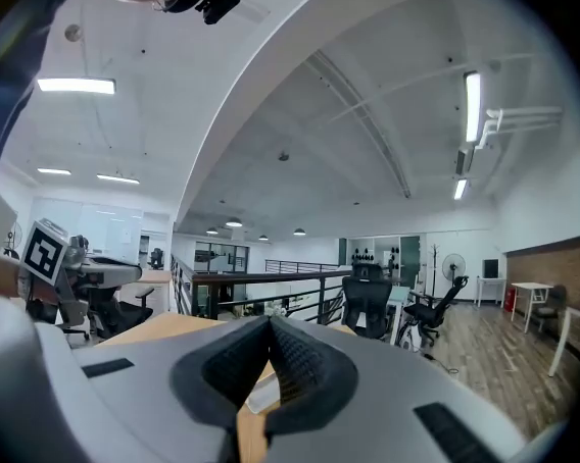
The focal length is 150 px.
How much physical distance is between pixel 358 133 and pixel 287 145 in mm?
1436

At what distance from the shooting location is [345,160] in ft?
11.282

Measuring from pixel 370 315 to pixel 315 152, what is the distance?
3202 millimetres

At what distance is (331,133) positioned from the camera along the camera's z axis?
2677 mm

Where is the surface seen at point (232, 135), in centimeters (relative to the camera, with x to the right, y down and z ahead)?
(-45.6, -80.5, 110.5)

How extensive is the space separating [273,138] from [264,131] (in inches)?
9.46

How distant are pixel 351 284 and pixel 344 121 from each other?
2639 mm

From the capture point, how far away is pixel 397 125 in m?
2.107

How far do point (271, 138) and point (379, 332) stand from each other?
11.572 ft

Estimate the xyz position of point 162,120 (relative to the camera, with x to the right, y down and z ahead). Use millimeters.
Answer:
(-2318, -2168, 1988)

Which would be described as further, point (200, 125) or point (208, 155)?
point (200, 125)

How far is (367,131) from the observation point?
2340 mm

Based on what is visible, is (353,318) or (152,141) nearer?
(353,318)

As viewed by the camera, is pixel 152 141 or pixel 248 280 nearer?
pixel 248 280

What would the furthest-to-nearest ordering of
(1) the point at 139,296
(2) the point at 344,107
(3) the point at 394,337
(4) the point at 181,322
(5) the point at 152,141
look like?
(5) the point at 152,141
(2) the point at 344,107
(3) the point at 394,337
(1) the point at 139,296
(4) the point at 181,322

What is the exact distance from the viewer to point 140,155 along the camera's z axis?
2691 millimetres

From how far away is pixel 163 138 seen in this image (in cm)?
241.4

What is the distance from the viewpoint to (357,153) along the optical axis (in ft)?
10.334

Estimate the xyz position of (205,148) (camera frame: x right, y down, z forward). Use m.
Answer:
(-0.770, -0.798, 1.226)

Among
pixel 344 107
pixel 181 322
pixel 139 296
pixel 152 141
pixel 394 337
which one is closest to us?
pixel 181 322

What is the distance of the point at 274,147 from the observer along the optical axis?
3097 millimetres

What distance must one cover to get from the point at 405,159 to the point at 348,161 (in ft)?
4.268

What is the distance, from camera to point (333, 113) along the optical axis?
2.246 meters
